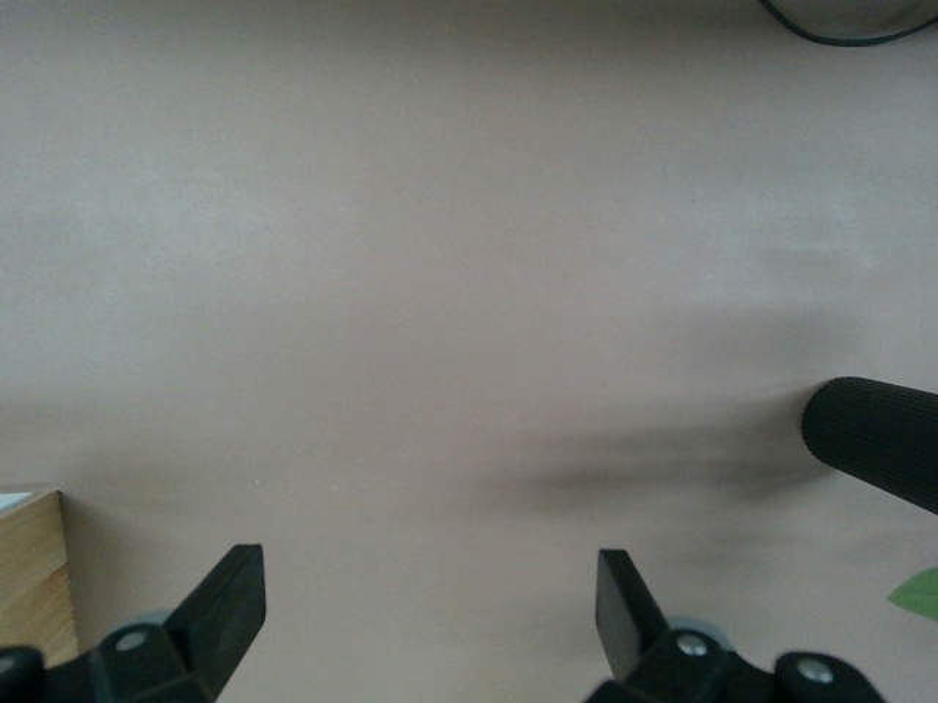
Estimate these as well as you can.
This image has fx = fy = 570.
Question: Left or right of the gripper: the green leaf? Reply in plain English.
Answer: For alignment with the green leaf, the direction of travel is right.

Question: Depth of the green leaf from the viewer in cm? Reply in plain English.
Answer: The green leaf is at a depth of 40.6 cm.

